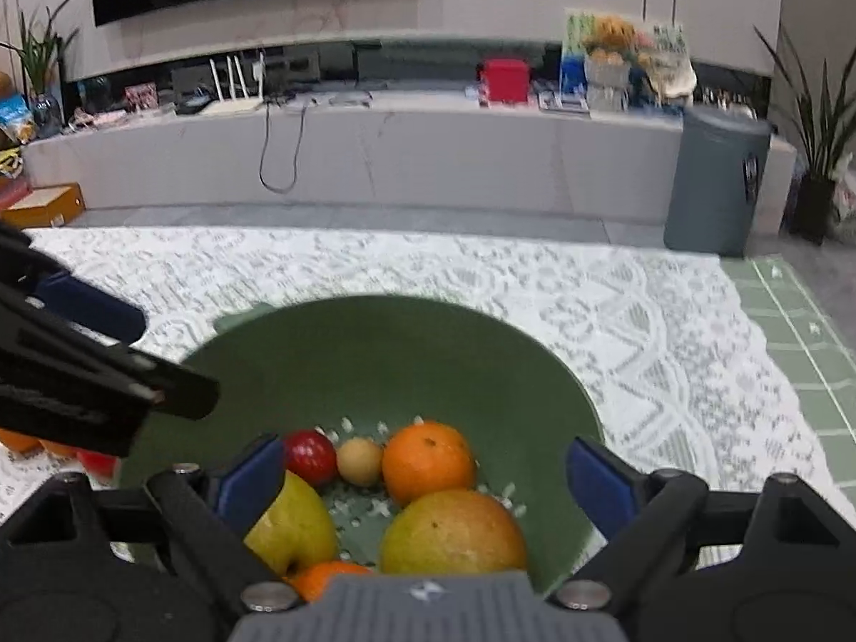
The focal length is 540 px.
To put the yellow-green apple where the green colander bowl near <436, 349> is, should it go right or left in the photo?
right
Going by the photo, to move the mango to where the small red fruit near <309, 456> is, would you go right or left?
left
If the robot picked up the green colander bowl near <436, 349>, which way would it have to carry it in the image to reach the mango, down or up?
down
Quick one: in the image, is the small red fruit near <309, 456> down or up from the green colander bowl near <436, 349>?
down
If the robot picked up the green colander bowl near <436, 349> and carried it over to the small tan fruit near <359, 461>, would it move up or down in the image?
down
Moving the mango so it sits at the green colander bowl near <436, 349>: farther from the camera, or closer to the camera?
farther
